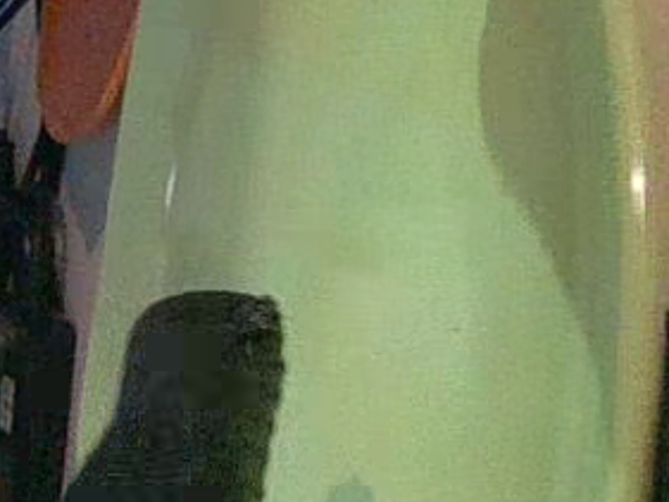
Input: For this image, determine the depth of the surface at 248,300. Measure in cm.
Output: 9.6 centimeters
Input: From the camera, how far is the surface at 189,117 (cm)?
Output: 22.7 centimeters
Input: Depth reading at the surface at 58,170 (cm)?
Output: 44.0 centimeters
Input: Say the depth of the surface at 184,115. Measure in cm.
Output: 22.8 centimeters
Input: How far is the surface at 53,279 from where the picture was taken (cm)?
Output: 44.2 centimeters
